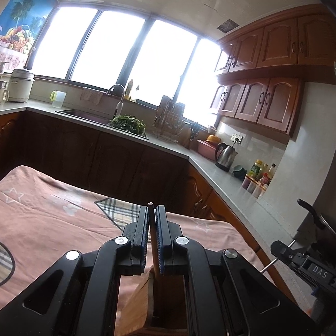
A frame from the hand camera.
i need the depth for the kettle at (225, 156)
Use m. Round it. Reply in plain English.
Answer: 1.38 meters.
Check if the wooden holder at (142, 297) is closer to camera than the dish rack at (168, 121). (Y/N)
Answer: Y
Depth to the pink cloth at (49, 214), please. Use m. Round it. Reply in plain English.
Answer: 0.27 meters or so.
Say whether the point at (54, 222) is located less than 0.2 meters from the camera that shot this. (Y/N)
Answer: N
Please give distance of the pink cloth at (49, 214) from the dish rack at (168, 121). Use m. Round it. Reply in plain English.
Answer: Roughly 1.39 meters in a straight line.
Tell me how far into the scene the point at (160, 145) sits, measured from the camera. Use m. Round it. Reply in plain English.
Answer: 1.20 meters from the camera.
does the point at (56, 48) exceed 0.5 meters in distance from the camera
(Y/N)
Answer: Y
